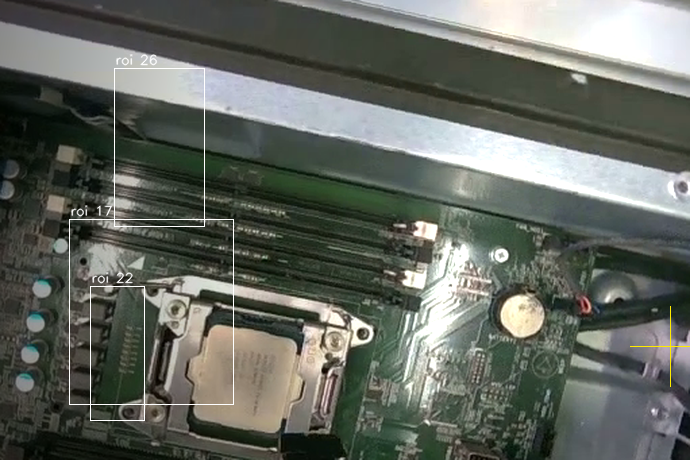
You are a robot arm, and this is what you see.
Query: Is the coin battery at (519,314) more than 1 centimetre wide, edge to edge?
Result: yep
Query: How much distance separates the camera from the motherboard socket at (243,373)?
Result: around 23.2 centimetres
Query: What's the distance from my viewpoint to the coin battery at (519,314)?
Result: around 23.6 centimetres
